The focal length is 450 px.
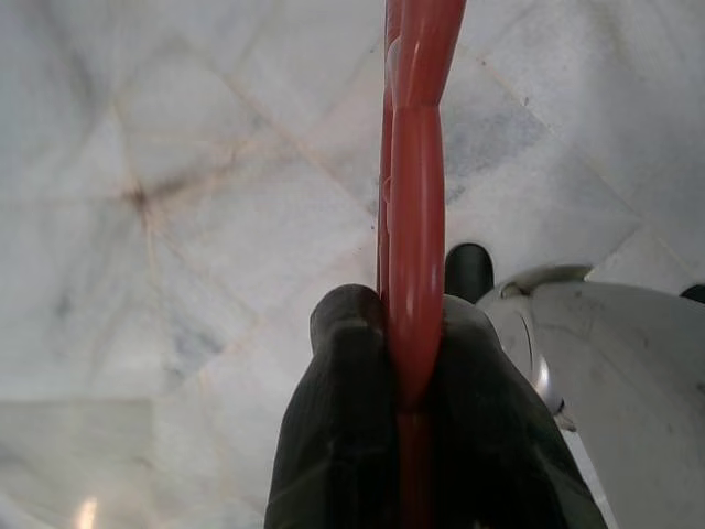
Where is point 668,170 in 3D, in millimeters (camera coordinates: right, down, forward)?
(416, -127, 598)

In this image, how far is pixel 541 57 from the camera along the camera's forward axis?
1.970 feet

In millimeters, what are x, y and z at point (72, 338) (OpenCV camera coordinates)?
(-464, 120, 725)

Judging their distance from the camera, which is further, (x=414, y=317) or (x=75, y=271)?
(x=75, y=271)

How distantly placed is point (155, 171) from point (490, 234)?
0.501 m

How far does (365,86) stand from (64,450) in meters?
0.785

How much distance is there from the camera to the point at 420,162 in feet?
0.215

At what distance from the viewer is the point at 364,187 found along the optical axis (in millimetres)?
639

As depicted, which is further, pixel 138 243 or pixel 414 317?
pixel 138 243

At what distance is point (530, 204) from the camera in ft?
2.015

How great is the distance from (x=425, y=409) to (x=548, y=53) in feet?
2.169

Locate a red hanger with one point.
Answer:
(416, 166)

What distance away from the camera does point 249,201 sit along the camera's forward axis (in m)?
0.661

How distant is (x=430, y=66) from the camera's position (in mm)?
64

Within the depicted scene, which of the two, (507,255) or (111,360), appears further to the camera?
(111,360)

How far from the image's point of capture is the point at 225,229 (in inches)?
26.35

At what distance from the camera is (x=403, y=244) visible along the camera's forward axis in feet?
0.217

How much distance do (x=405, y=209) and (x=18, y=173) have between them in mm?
853
